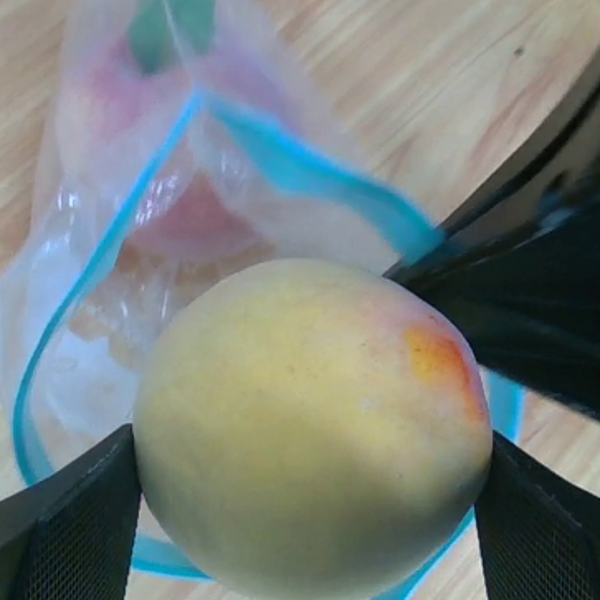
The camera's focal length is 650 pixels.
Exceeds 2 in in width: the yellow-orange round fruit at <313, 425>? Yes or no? yes
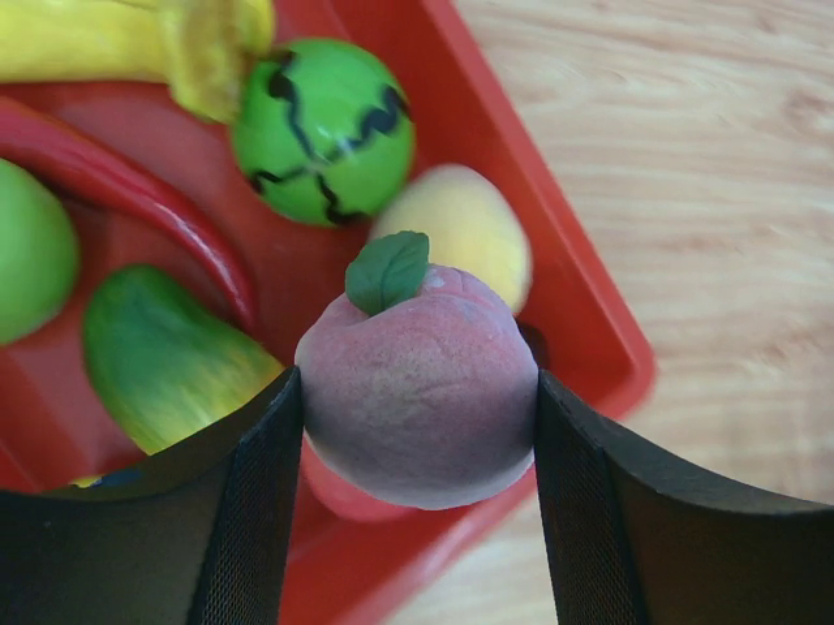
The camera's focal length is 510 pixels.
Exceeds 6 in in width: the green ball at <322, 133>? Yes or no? no
